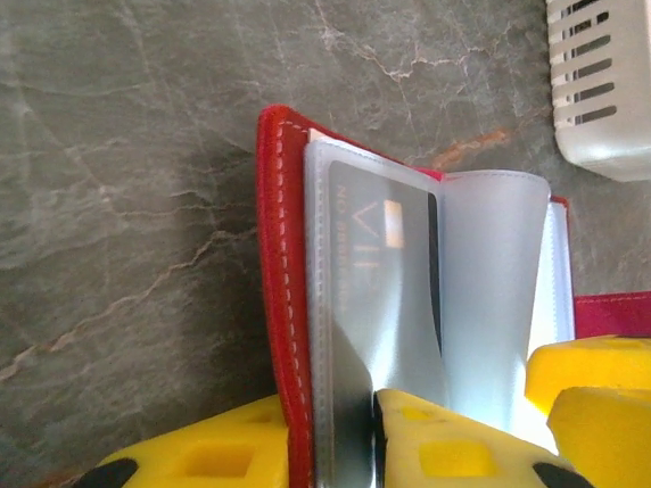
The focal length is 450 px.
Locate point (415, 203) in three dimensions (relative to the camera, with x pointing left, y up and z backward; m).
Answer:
(-0.022, 0.010, -0.111)

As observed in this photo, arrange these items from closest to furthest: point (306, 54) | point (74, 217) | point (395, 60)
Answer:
point (74, 217) < point (306, 54) < point (395, 60)

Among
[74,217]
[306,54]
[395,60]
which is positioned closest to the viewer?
[74,217]

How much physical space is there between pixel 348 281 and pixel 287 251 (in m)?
0.02

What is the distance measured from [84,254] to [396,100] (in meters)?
0.09

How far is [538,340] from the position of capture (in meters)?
0.15

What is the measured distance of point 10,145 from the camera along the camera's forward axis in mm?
71

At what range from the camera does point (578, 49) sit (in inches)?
7.34

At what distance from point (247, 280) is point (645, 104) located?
16.2cm

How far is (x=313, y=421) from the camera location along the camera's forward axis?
7.4 centimetres

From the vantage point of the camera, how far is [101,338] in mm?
76

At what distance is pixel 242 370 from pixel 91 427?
2.9cm

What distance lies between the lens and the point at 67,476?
0.234ft

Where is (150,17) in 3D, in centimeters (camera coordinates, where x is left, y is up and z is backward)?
(3.4, 4.4, -8.7)

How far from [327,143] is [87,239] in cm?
4.5

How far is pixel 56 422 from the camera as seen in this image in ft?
0.23

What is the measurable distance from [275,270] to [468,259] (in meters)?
0.06

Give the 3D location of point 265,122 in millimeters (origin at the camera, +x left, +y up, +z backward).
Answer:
(10, 21, -78)

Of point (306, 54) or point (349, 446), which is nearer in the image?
point (349, 446)

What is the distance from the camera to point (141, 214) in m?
0.08

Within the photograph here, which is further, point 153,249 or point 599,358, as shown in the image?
point 599,358

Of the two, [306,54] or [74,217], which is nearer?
[74,217]

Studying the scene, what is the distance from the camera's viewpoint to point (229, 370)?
9.1cm
